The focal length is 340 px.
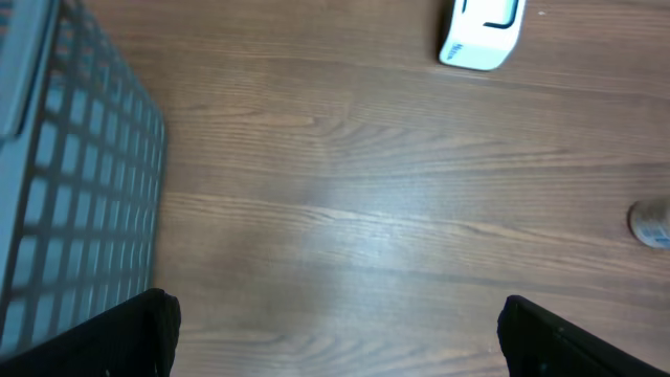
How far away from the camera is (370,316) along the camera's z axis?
0.430m

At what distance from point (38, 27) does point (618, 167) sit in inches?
25.46

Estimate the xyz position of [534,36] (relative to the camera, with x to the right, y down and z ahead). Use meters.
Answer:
(0.301, -0.234, 0.514)

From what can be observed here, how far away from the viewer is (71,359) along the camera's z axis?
6.1 cm

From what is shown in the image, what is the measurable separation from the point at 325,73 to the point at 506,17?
0.812 feet

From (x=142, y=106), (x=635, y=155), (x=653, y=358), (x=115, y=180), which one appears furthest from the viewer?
(x=635, y=155)

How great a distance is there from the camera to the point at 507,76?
49.9 centimetres

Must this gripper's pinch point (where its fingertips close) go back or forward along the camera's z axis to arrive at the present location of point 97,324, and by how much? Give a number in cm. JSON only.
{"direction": "back", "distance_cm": 2.5}

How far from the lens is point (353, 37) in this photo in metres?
0.495

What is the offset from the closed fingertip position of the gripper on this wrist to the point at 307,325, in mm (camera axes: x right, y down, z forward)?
(-36, 135, 328)

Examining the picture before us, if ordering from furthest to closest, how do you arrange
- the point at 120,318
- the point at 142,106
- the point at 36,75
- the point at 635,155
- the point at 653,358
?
the point at 635,155 → the point at 653,358 → the point at 142,106 → the point at 36,75 → the point at 120,318

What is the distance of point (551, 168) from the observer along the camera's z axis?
0.479m

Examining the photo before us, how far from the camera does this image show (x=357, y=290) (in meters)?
0.434

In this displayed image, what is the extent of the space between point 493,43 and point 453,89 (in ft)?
0.249

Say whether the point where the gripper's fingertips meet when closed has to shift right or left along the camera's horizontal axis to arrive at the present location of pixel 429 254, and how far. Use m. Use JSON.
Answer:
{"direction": "right", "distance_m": 0.123}

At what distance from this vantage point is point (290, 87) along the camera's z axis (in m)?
0.475

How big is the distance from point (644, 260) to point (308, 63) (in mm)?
542

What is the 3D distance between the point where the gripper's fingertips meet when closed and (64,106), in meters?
0.240

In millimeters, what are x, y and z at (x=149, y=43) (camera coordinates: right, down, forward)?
(-264, -205, 473)

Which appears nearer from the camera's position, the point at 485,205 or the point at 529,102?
the point at 485,205

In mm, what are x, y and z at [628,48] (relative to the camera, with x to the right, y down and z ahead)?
(451, -218, 520)

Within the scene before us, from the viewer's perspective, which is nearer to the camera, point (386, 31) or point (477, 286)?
point (477, 286)

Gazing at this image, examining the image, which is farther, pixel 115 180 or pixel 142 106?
pixel 142 106

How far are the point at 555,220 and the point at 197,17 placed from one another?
0.581 m

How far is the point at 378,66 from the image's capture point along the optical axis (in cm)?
48.9

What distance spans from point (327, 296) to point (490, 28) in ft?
1.326

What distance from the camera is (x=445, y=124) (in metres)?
0.480
